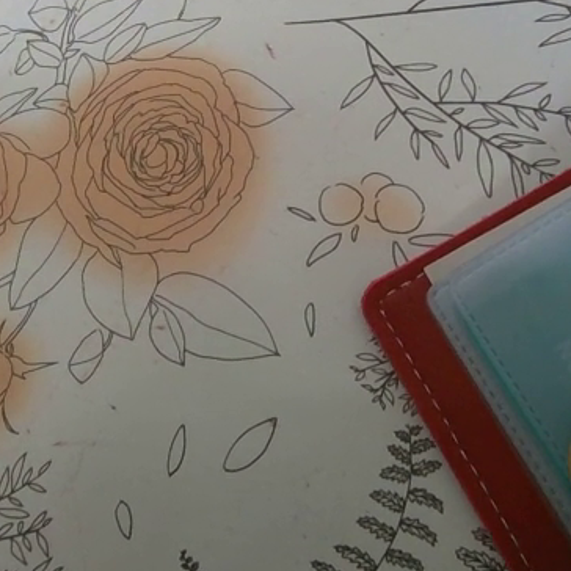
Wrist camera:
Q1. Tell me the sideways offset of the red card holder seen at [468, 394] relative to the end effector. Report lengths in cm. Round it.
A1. It comes to 3cm to the right.

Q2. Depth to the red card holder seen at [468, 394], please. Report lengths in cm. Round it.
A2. 11cm from the camera.

